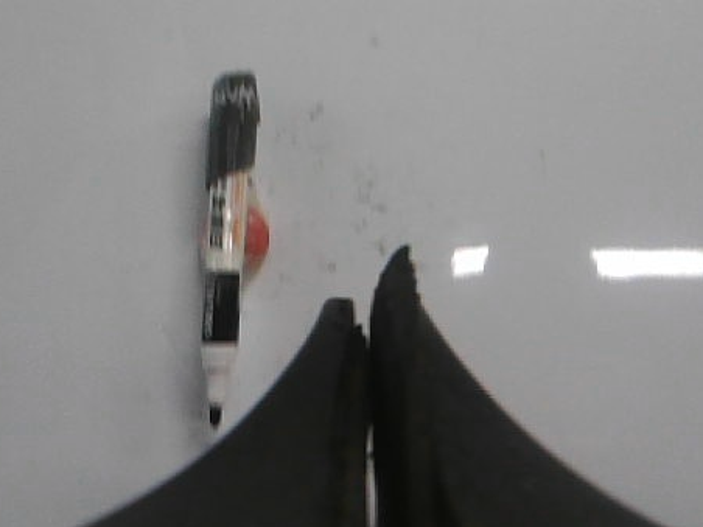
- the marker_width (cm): 1.7
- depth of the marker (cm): 31.9
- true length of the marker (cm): 13.7
